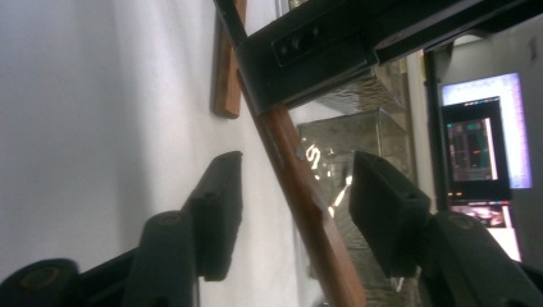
Estimate the distance between the camera and the point at (389, 100).
Answer:
13.3 in
farther from camera: the point at (451, 174) or the point at (272, 211)?
Answer:
the point at (451, 174)
need distance the point at (264, 94) to the point at (389, 100)
Answer:
11.5 in
What's the as-the-crow-flies distance from the point at (132, 27) to the point at (45, 169)?
Answer:
2.8 in
If you measured straight from the point at (451, 174) to the point at (272, 211) with a ruler, what would you get?
Answer:
67.5 in
is the camera less than 8 in away from the point at (45, 169)
(Y/N)
Answer:
Y
Work out whether the point at (264, 94) or the point at (132, 27) is the more distant one.
Answer:
the point at (132, 27)
